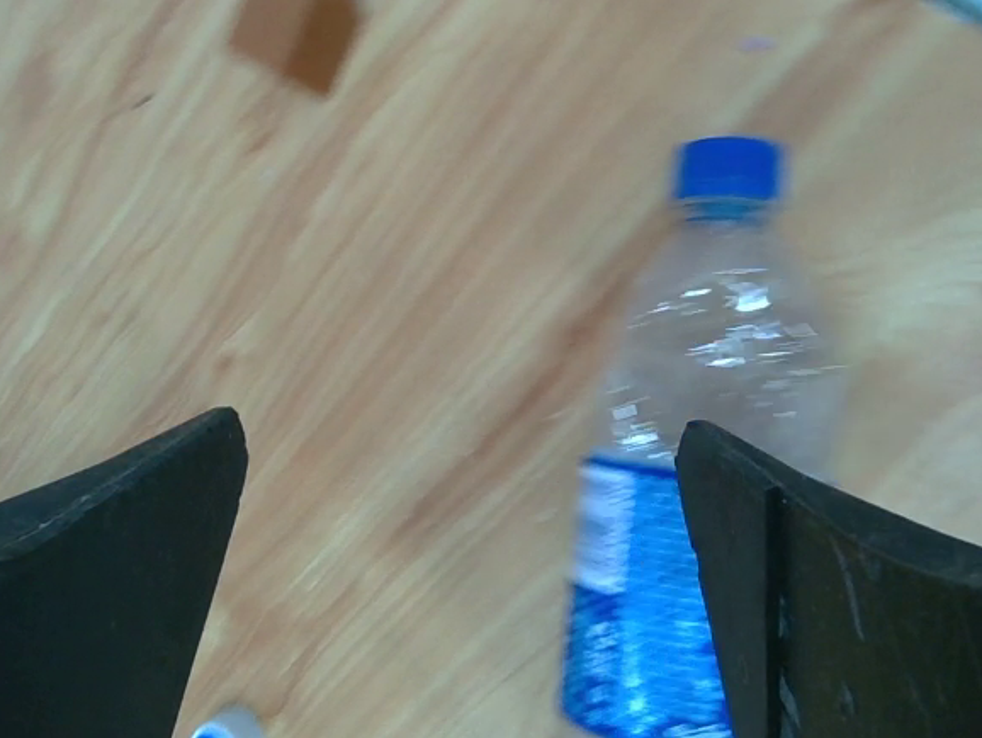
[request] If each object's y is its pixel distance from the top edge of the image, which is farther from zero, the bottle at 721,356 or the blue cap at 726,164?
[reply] the bottle
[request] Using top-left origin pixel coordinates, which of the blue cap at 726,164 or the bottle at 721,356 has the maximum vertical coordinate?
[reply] the bottle
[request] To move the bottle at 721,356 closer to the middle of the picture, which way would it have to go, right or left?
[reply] left
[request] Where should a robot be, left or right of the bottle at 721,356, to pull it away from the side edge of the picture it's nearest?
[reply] left
